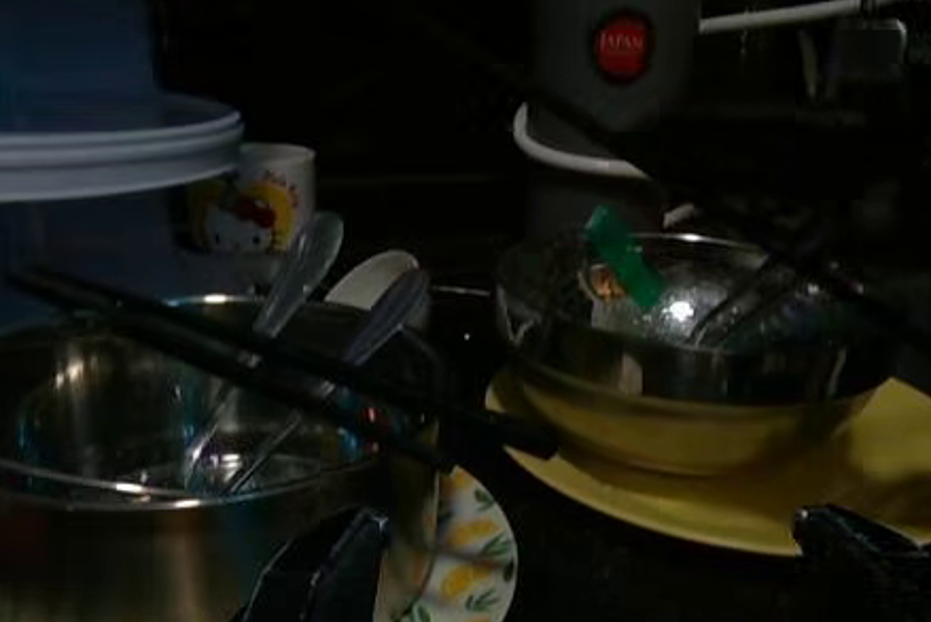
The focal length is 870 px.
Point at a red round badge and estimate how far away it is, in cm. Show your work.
Pixel: (620, 43)
Edge pixels: (595, 37), (649, 56)
Apparent size = √((649 - 595)² + (56 - 37)²) = 57 px
Actual size ≈ 3.8 cm
Distance from the camera = focal length · actual size / apparent size = 870 · 3.8 / 57 = 58.0 cm
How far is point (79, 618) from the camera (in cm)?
21.8
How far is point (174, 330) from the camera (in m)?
0.274
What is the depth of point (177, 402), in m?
0.296
